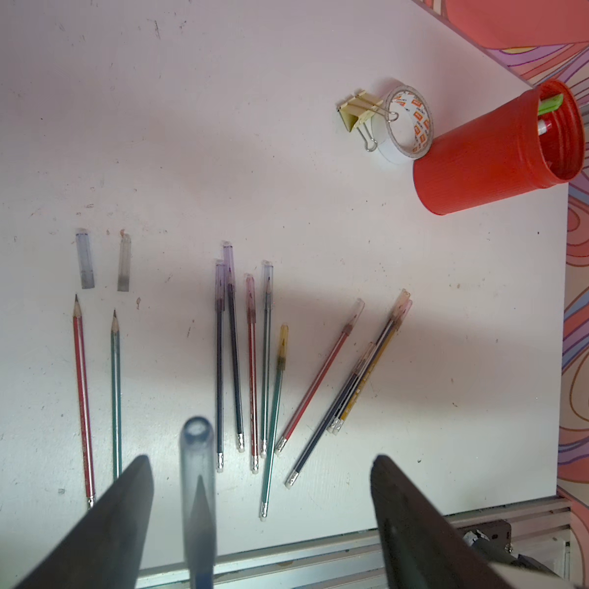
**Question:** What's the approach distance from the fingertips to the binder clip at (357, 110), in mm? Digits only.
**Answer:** 403

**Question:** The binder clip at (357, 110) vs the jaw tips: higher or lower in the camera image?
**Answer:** higher

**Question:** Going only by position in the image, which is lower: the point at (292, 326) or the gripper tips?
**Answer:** the gripper tips

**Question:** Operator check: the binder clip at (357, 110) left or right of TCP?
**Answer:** right

